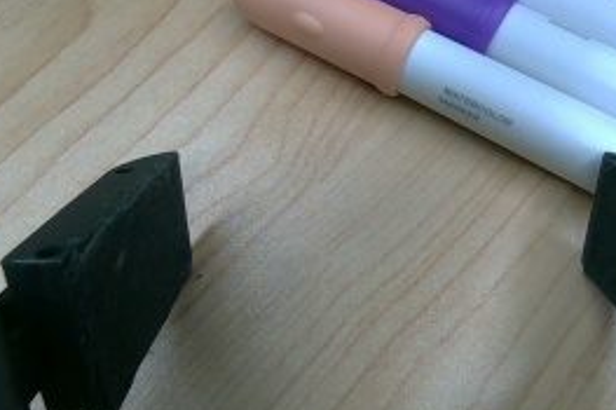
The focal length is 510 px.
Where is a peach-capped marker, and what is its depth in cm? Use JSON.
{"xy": [324, 15], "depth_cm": 10.8}
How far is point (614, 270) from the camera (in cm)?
8.0
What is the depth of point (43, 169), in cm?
10.9
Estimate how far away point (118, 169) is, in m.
0.08
